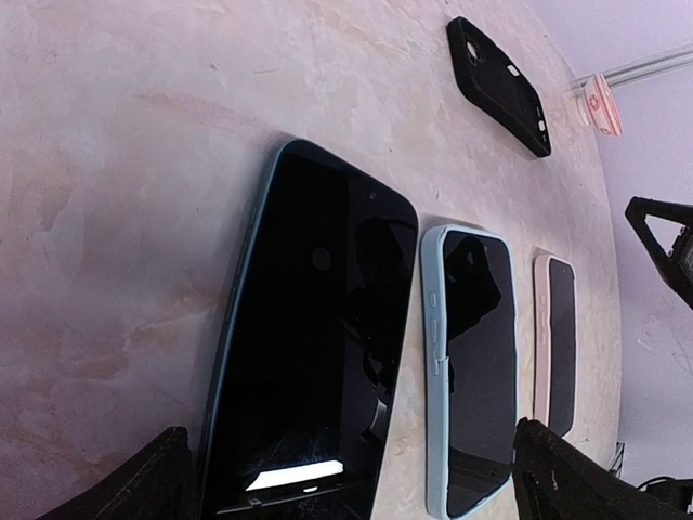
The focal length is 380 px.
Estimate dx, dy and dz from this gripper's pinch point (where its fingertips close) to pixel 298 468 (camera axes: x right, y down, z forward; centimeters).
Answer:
(-1.8, 1.9, 2.0)

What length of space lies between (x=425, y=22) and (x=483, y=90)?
6.6 centimetres

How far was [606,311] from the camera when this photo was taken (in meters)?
0.453

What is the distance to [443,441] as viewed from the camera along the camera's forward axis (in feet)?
0.518

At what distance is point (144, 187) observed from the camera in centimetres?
10.0

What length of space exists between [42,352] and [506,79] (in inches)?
13.99

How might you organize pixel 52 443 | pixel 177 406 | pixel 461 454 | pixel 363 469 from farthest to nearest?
pixel 461 454
pixel 363 469
pixel 177 406
pixel 52 443

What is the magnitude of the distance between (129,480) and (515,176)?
297mm

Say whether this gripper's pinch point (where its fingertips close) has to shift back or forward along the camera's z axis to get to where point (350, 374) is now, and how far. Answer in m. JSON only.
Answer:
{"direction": "forward", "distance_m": 0.040}

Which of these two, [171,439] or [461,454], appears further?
[461,454]

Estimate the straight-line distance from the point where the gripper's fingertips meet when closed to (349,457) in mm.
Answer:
40

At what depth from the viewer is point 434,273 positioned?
0.169 meters

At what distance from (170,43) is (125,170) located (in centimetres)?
5.0

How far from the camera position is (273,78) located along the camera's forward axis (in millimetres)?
135

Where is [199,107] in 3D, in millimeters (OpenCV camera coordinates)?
(-49, -51, 114)

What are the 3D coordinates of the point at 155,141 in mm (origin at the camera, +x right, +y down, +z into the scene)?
(-59, -37, 104)

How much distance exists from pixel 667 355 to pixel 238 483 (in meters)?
0.738

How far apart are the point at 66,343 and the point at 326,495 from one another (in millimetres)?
99

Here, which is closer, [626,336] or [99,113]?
[99,113]

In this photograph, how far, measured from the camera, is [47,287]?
79mm

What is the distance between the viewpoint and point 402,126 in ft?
0.605

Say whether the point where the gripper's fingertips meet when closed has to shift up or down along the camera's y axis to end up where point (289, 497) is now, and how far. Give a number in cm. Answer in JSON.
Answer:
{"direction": "down", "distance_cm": 2.8}

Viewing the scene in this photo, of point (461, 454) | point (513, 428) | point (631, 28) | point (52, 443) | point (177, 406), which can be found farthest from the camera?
point (631, 28)

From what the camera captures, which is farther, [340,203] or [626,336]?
[626,336]

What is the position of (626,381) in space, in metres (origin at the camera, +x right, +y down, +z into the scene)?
(0.517, 0.225, 0.555)

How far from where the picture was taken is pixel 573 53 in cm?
58.3

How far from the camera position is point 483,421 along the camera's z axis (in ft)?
0.584
